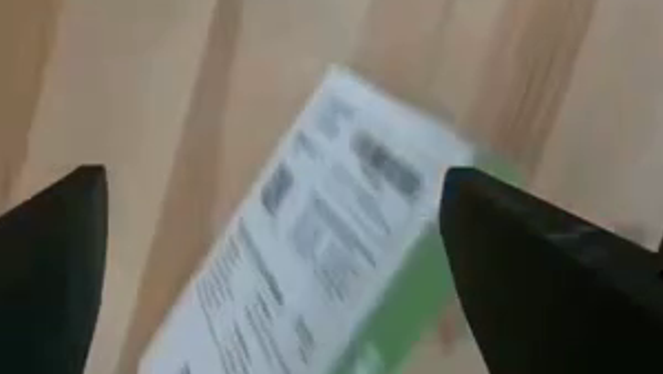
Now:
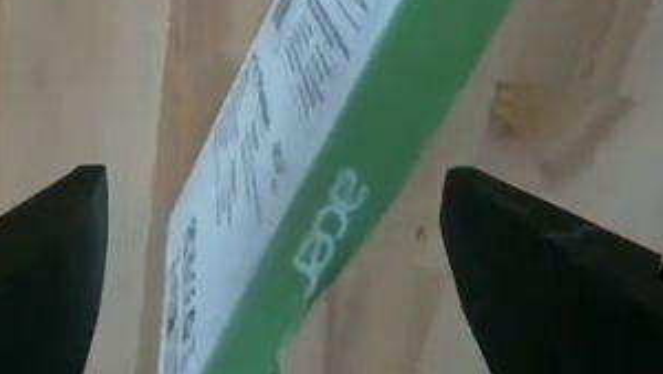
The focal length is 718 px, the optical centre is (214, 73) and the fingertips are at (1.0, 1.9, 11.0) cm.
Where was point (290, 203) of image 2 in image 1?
[325, 373]
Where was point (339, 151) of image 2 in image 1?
[367, 335]
